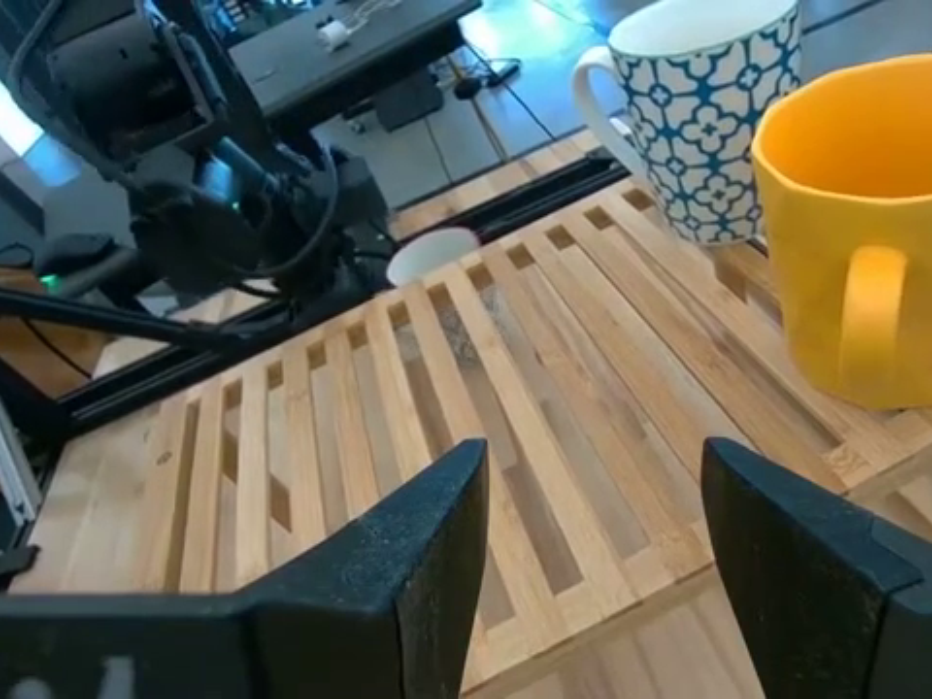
Operator: If the blue-patterned white mug near (705, 98) tows the orange mug near (917, 214) behind it, which way is the pair heading in the image, left or right?
Options: right | left
Robot: left
Operator: If the picture were flipped upside down, would the blue-patterned white mug near (705, 98) be below the orange mug near (917, 214)?
Options: yes | no
Robot: yes
Operator: Would an on-camera flash light the blue-patterned white mug near (705, 98) less strongly than the orange mug near (917, 214)?
Options: no | yes
Robot: yes
Operator: With a depth crop keeping only points farther than some threshold, which of the orange mug near (917, 214) or the blue-patterned white mug near (705, 98) could be kept while the other is removed?
Options: the blue-patterned white mug | the orange mug
Robot: the blue-patterned white mug
Operator: If a gradient fades the image to black at its bottom edge, which of the orange mug near (917, 214) or the blue-patterned white mug near (705, 98) would be dimmed more?
Options: the blue-patterned white mug | the orange mug
Robot: the orange mug
Operator: If the picture were reflected across its vertical centre line, is the orange mug near (917, 214) then to the left or right of the blue-patterned white mug near (705, 98)?
Options: left | right
Robot: left
